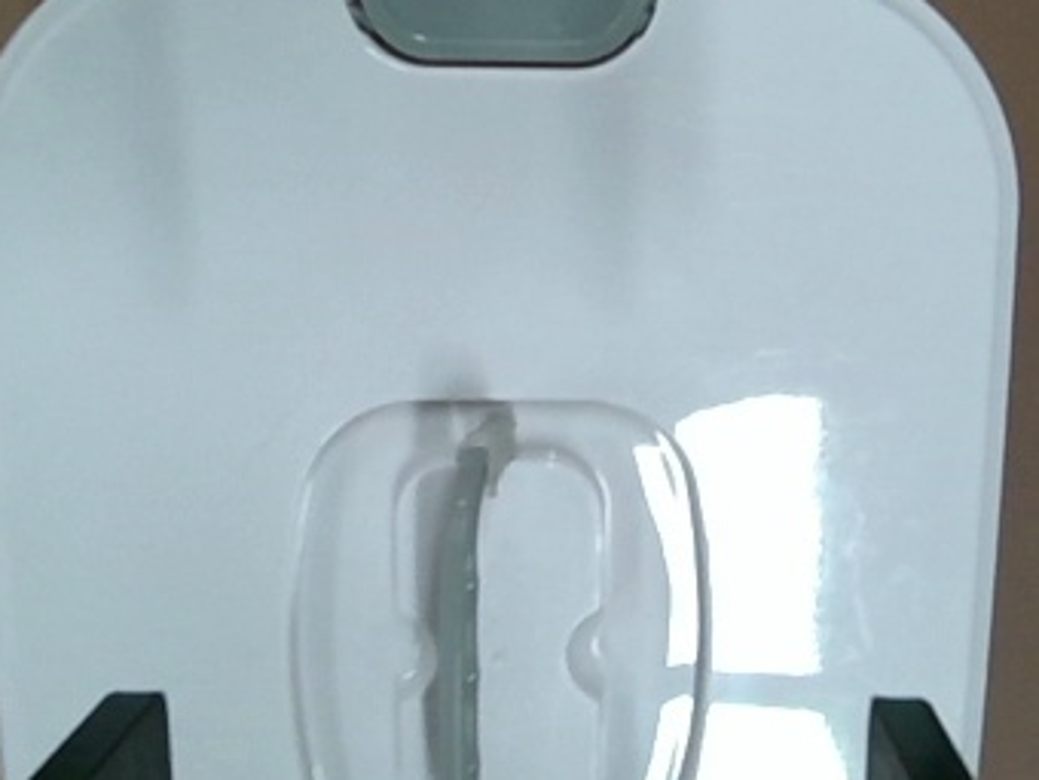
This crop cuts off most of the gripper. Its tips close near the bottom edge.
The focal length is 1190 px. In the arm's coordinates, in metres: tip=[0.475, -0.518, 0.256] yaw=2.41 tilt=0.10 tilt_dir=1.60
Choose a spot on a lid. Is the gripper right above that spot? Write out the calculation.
Lid: at (499, 423)
Spot straight below the gripper: (516, 513)
Offset right in the picture ≈ -0.003 m
Offset up in the picture ≈ 0.021 m
Picture right, in the arm's axes = (cos(yaw), sin(yaw)) = (cos(2.41), sin(2.41)) = (-0.744, 0.668)
Picture up, in the arm's axes = (-sin(yaw), cos(yaw)) = (-0.668, -0.744)
Move = offset right × picture right + offset up × picture up = -0.003 × (-0.744, 0.668) + 0.021 × (-0.668, -0.744) = (-0.012, -0.018) m
Goal = tip + move = (0.475, -0.518) + (-0.012, -0.018) = (0.463, -0.536) m
Length of the move = √((-0.012)² + (-0.018)²) = 0.022 m
Lined up (within 0.02 m)? 0.022 ≥ 0.02, so no
